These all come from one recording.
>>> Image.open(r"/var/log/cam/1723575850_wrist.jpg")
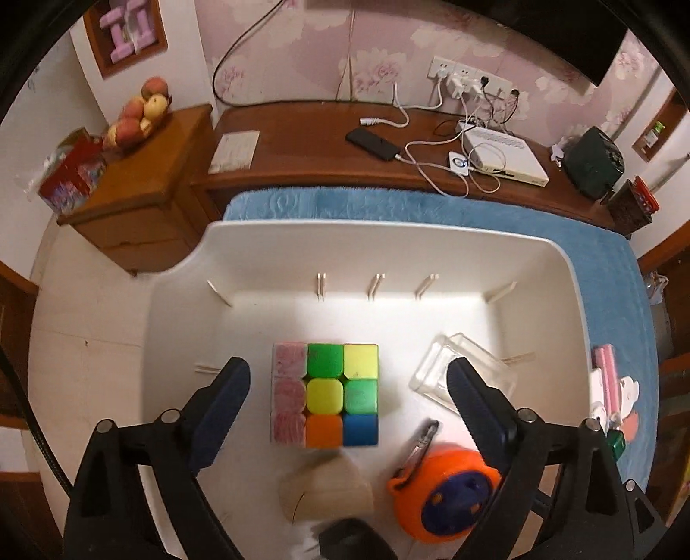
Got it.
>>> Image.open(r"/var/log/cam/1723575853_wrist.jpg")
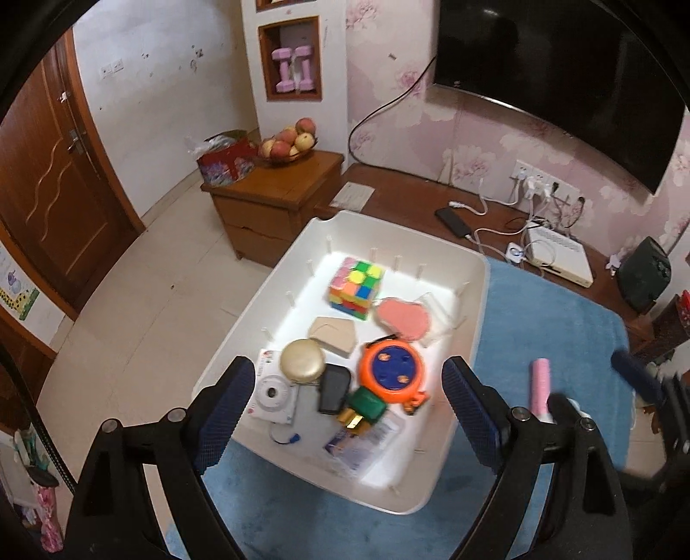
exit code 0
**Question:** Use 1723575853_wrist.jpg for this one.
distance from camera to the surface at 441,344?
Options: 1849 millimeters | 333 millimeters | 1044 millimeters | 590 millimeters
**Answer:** 333 millimeters

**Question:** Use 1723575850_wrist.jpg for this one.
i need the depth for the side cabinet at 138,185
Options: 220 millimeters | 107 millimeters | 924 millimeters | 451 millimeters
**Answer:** 451 millimeters

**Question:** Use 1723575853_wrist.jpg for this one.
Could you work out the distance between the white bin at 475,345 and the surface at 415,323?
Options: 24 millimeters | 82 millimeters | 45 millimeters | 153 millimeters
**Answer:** 82 millimeters

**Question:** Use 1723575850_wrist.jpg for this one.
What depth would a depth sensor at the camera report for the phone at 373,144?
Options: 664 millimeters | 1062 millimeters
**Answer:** 664 millimeters

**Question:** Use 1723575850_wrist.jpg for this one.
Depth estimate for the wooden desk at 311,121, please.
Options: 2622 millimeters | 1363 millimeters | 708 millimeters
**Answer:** 708 millimeters

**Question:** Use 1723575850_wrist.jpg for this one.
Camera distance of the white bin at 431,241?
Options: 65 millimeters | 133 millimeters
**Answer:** 133 millimeters

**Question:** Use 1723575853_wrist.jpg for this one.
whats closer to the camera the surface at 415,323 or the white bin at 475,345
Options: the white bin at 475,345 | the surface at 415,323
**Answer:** the white bin at 475,345

